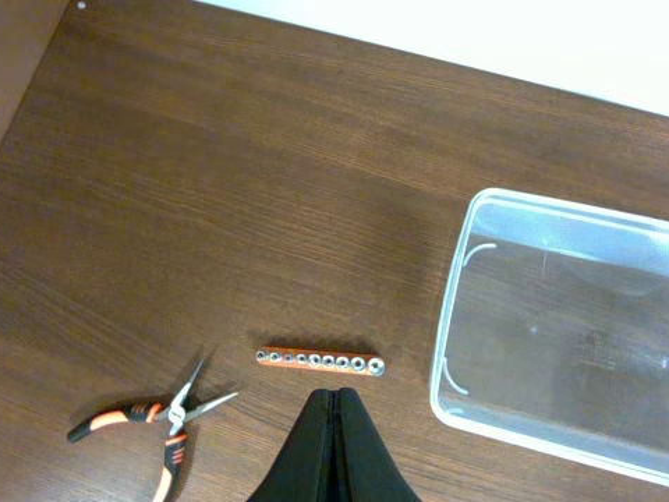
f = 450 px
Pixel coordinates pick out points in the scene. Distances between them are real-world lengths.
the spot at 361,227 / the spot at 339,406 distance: 38 cm
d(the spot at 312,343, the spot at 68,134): 36 cm
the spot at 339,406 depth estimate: 8 cm
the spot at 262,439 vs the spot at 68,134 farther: The spot at 68,134
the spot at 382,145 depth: 48 cm
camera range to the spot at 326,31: 51 cm
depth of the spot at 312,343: 44 cm
